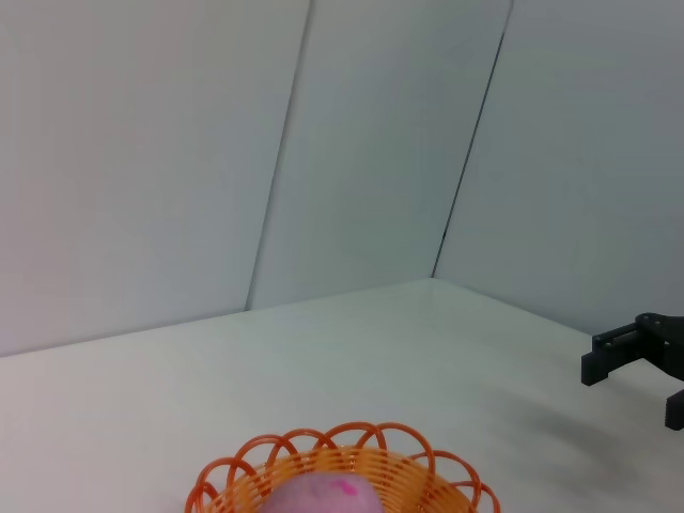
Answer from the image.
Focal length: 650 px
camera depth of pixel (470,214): 87.6 centimetres
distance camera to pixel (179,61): 47.0 centimetres
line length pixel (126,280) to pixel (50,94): 15.2 centimetres
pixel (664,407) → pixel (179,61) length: 53.4 centimetres
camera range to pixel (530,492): 42.4 centimetres
